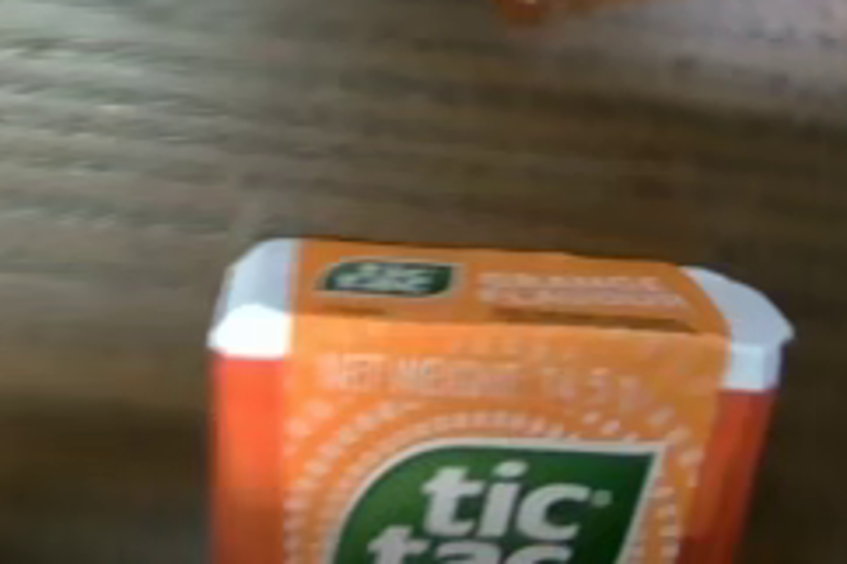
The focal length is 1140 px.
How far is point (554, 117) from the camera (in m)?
0.09
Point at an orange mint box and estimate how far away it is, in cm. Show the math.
Position in the image: (491, 408)
Endpoints: (215, 546), (733, 546)
Apparent span = 733 - 215 = 518 px
Actual span ~ 3.8 cm
Distance from the camera = focal length * actual span / apparent span = 1140 * 3.8 / 518 = 8.4 cm
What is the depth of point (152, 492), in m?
0.10
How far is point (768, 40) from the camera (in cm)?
8.3
